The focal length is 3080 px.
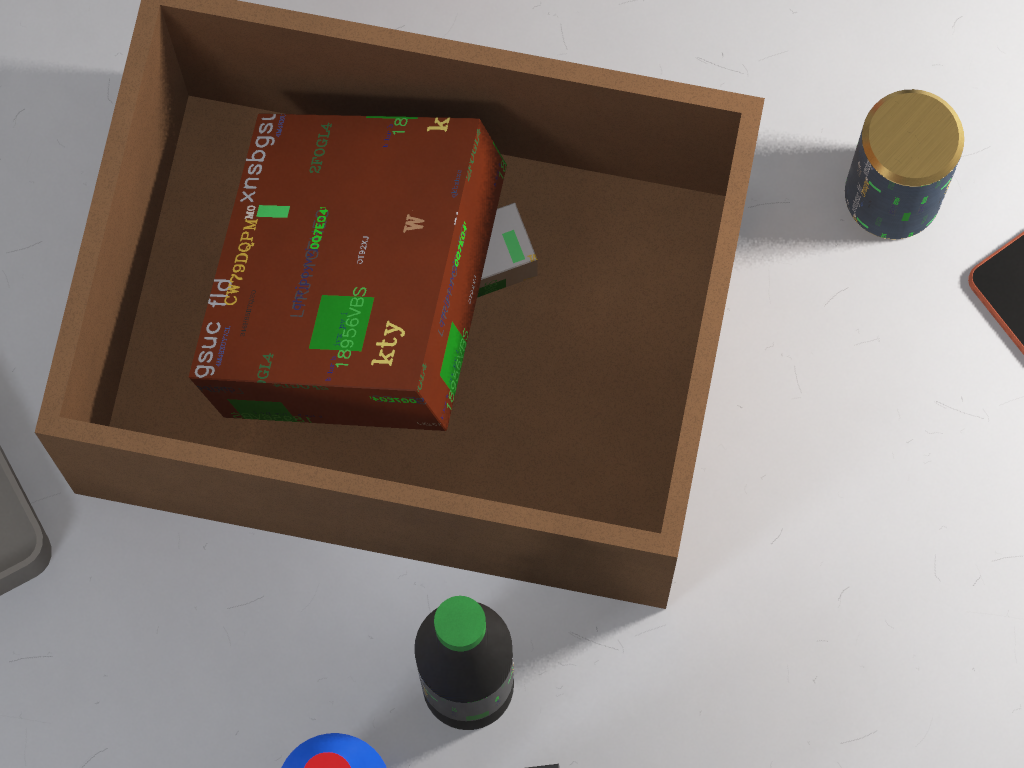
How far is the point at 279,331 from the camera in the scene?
196.0cm

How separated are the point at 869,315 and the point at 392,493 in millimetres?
390

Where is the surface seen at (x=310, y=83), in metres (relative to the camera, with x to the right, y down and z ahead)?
(-0.134, -0.199, 2.043)

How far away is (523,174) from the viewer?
6.893 feet

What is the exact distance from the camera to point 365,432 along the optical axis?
2056 mm

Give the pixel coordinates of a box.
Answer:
(350, 270)

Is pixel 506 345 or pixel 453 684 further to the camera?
pixel 506 345

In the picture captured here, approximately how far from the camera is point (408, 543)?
1.99 m

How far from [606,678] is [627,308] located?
0.25 meters

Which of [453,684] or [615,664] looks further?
[615,664]

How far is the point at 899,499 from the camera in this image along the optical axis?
2.04m

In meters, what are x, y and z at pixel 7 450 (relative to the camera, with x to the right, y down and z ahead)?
(-0.337, 0.044, 2.057)

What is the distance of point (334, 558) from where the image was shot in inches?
80.20

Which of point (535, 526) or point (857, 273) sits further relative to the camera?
point (857, 273)

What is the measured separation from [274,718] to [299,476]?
8.32 inches

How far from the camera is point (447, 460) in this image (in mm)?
2050

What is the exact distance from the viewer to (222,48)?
2.01 m

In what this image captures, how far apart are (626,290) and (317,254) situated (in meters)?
0.23
